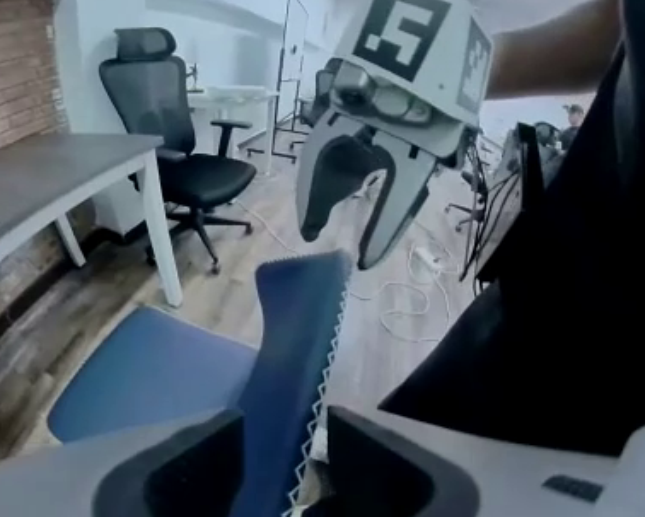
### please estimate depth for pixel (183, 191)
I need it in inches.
Its depth is about 39 inches.

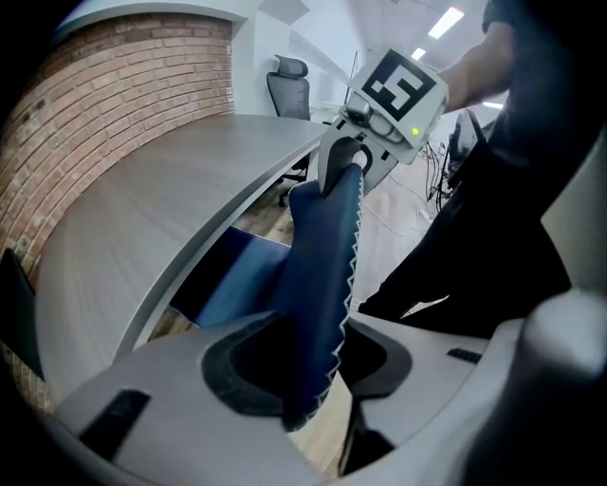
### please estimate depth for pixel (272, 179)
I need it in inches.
Its depth is about 12 inches.

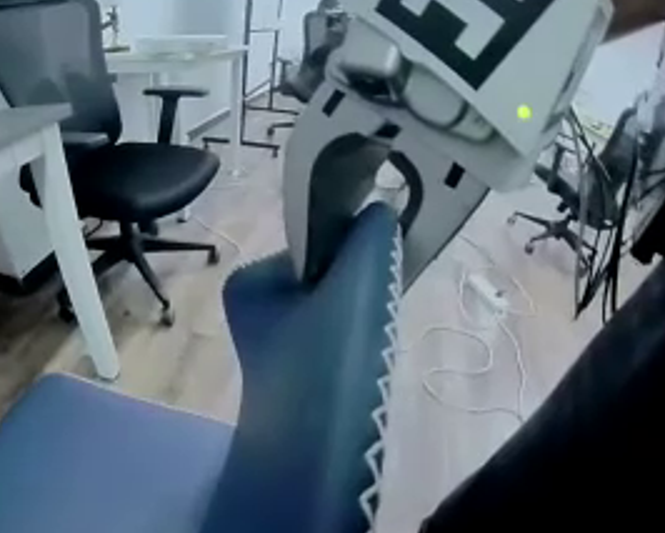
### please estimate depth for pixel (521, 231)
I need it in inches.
Its depth is about 100 inches.

